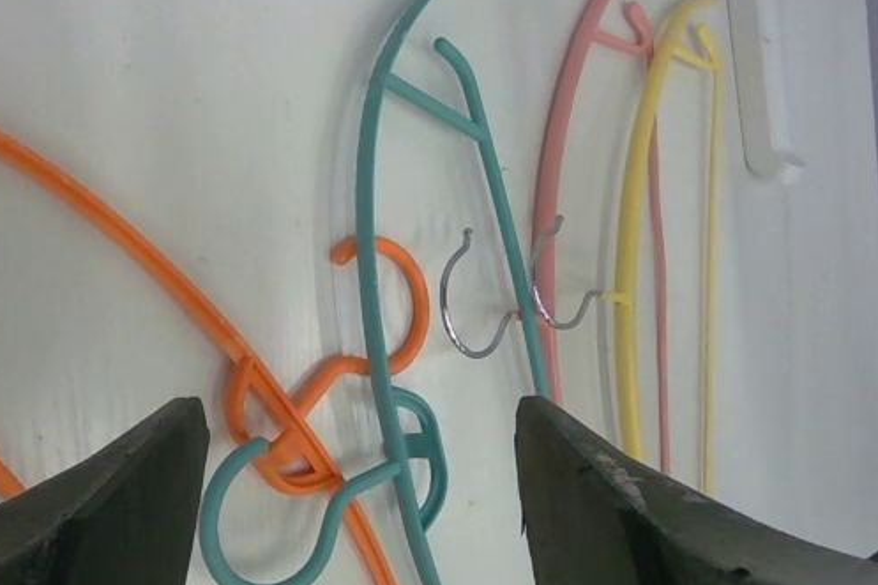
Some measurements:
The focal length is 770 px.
Prompt: The gripper needs to line up with the small metal hook located at (474,352); what side-to-side move does that take?
Response: Right by 0.049 metres.

Prompt: How far forward along the gripper's axis does the small metal hook located at (474,352) sit relative to the gripper's fingertips?
Response: 0.123 metres.

